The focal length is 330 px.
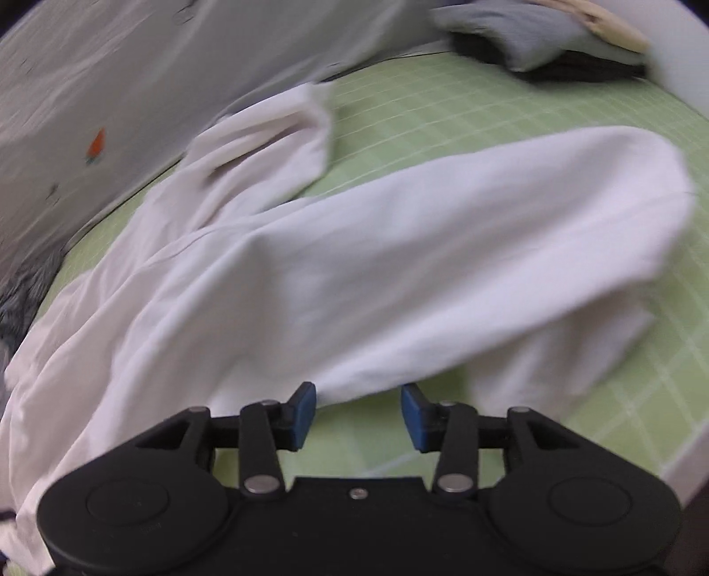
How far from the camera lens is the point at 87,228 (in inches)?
18.10

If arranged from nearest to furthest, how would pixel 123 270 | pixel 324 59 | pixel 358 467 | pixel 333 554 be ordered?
pixel 333 554, pixel 358 467, pixel 123 270, pixel 324 59

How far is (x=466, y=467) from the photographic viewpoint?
0.203 feet

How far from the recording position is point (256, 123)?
33.5 cm

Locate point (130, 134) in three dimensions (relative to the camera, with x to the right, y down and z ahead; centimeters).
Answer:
(-38.9, -29.8, 39.7)

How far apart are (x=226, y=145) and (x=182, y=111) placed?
0.653 ft

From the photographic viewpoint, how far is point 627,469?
0.161ft

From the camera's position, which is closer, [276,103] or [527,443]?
[527,443]

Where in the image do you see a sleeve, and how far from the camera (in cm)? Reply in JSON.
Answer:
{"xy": [283, 132], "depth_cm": 35.1}

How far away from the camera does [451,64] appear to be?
1.363 ft

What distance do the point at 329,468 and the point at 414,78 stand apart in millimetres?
503

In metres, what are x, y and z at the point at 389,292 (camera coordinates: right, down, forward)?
(0.012, -0.009, 0.148)

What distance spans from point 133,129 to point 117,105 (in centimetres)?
5.7

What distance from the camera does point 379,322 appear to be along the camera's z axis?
0.493 ft

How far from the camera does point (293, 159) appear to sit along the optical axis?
0.33 m

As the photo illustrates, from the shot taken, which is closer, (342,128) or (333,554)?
(333,554)

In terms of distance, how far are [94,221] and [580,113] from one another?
0.79 meters

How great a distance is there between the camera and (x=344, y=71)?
1.517 feet

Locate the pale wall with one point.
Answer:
[675, 48]
